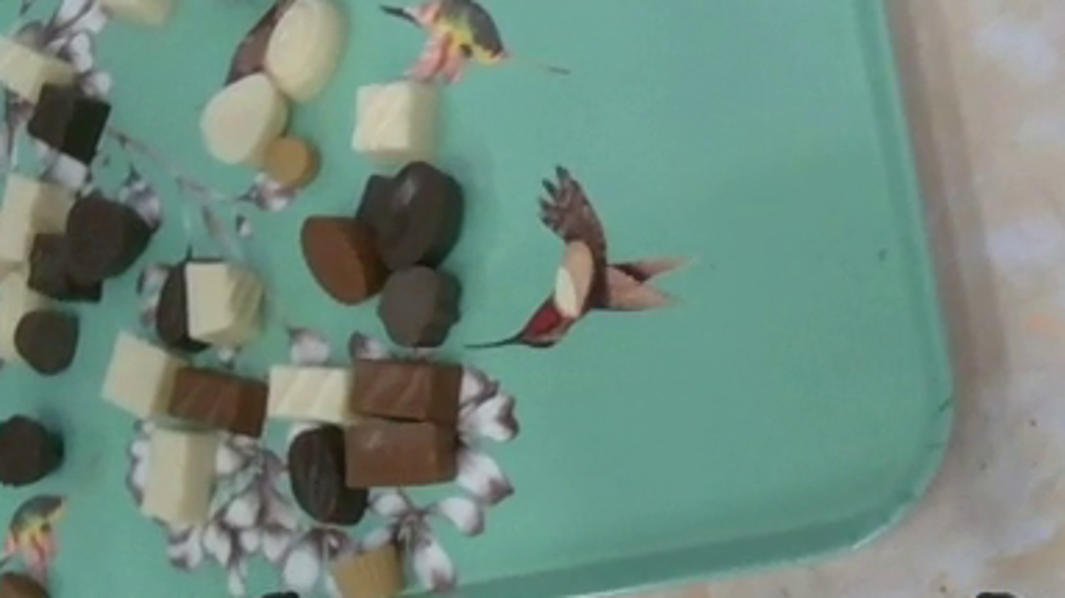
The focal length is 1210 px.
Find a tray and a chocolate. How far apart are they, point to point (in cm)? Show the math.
Tray: at (707, 440), depth ≈ 36.9 cm
Chocolate: at (329, 496), depth ≈ 41.1 cm
Difference in the image plane ≈ 12.9 cm
Depth difference = 41.1 - 36.9 = 4.2 cm
Total distance = √(difference in the image plane² + depth difference²) = √(12.9² + 4.2²) = 13.6 cm
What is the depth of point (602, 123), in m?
0.39
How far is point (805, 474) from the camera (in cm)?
35.6
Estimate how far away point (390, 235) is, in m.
0.40
